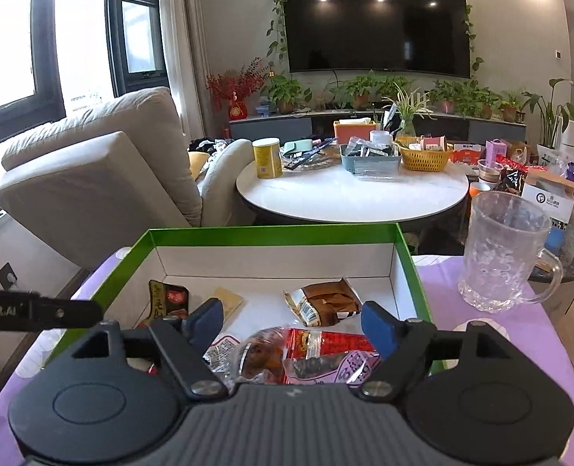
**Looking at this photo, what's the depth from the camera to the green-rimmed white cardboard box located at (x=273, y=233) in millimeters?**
Around 296 mm.

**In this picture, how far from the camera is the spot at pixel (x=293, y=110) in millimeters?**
Around 2154 mm.

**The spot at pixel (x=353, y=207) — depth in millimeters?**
Around 664 mm.

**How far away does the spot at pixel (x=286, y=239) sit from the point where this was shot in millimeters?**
Around 296 mm.

